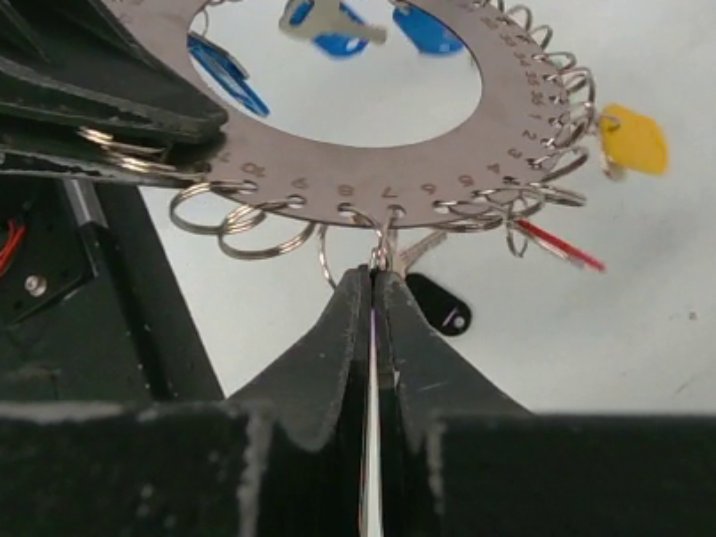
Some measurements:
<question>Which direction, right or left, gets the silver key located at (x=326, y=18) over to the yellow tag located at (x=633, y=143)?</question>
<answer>right</answer>
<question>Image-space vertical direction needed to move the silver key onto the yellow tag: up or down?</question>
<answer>down</answer>
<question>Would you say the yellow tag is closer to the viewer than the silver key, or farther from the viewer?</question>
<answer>farther</answer>
